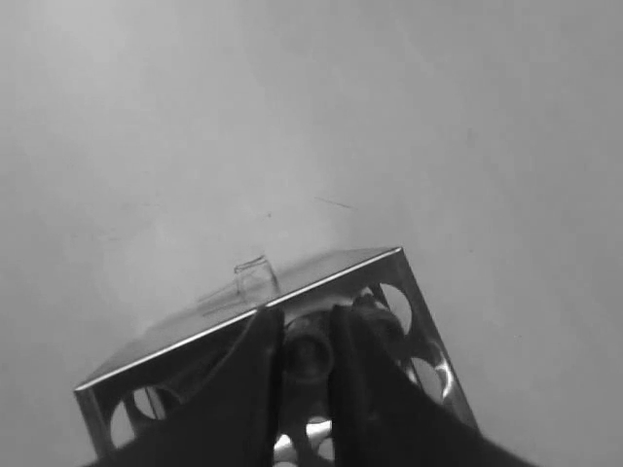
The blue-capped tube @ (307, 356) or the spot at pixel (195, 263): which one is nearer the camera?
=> the blue-capped tube @ (307, 356)
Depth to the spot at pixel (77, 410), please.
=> 21.6cm
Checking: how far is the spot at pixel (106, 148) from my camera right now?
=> 23.5cm
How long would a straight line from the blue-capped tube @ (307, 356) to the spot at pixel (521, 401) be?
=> 19.4cm
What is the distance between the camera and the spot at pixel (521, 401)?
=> 25.2cm
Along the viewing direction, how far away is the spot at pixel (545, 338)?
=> 25.8cm
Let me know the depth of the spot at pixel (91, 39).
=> 24.2cm
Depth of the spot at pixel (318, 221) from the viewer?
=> 24.7cm
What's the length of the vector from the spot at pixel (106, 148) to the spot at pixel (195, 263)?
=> 7.1cm
